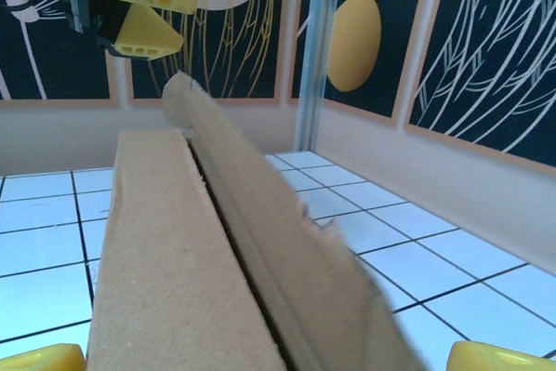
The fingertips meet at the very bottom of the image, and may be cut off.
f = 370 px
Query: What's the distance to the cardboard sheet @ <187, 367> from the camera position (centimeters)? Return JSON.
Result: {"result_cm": 8.6}
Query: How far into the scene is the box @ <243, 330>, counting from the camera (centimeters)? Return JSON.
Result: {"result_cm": 9.8}
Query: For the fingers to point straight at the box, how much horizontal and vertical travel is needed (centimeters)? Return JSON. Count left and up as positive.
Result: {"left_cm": 0.6, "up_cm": 0.4}
